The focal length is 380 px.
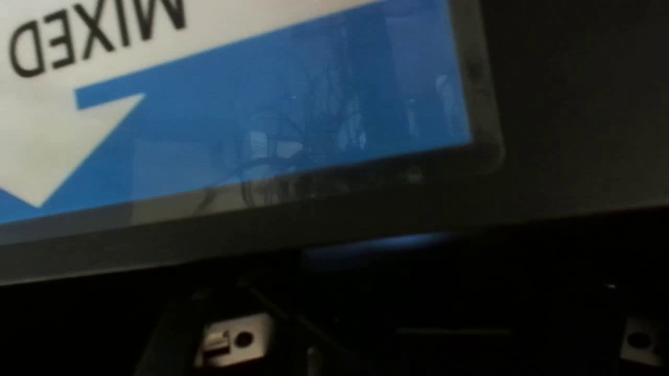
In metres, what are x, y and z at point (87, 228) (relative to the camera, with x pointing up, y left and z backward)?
(-0.013, 0.081, -0.125)

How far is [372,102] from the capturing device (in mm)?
98

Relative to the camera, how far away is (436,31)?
0.305 feet

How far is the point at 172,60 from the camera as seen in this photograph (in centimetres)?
11.2

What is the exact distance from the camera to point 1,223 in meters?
0.14

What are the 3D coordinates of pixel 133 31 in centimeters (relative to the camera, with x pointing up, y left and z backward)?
(4.7, 6.1, -11.5)

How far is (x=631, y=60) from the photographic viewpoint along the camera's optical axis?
85mm

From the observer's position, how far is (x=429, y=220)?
0.10m

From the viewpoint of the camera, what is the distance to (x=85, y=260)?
0.13 m

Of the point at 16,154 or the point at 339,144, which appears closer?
the point at 339,144

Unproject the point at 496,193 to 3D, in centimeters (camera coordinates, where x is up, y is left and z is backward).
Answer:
(-0.1, -3.9, -9.4)

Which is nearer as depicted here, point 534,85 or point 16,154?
point 534,85

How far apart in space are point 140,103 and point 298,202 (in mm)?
58

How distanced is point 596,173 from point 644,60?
0.03m

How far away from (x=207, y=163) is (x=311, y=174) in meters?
0.03

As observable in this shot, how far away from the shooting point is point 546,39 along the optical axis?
0.09 m

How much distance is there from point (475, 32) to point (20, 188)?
0.15m

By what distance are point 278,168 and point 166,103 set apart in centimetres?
4.0

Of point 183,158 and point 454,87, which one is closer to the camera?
point 454,87

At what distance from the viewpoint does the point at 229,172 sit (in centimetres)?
11.0

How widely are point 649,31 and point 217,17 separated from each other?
0.10 metres
